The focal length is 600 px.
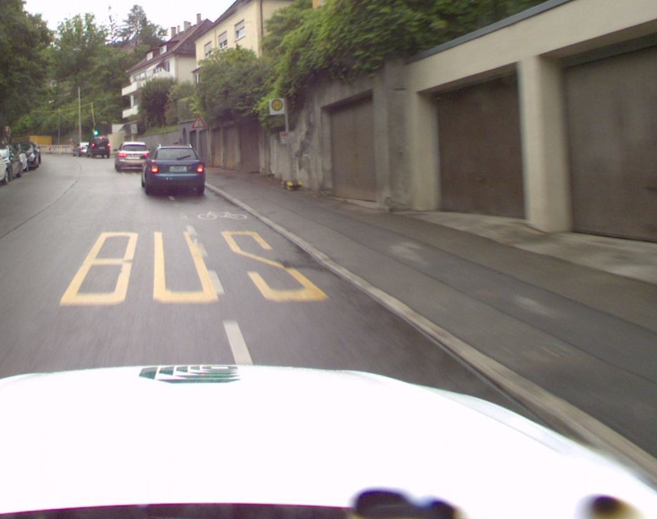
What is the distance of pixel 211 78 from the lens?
26950 millimetres

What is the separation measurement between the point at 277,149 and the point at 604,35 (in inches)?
545

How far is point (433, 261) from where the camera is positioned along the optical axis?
7642mm

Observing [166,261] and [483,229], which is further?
[483,229]

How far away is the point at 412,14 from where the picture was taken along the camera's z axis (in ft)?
37.0

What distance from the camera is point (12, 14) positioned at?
17775 millimetres

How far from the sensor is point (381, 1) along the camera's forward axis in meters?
11.3

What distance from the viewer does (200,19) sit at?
6462 centimetres

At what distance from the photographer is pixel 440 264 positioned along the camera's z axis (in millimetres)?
7448

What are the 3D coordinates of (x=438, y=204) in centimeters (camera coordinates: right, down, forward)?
(186, -102, 1165)

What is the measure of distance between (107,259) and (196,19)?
64135 millimetres

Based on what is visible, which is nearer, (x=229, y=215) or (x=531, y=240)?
(x=531, y=240)

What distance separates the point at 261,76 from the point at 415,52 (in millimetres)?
9879

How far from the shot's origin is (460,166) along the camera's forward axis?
11151 millimetres

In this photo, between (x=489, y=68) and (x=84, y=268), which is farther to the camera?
(x=489, y=68)

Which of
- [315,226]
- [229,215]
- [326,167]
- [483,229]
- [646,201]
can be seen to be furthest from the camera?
[326,167]

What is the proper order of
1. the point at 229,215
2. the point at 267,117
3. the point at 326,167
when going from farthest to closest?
the point at 267,117 > the point at 326,167 > the point at 229,215

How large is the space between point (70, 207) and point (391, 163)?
7.10m

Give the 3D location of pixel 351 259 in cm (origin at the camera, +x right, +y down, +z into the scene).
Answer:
(22, -2, 784)

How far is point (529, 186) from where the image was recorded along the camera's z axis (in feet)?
29.7

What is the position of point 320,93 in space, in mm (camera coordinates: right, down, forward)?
(-224, -4222, 15710)

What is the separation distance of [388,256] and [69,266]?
395 centimetres

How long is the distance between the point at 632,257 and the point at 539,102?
2489 millimetres
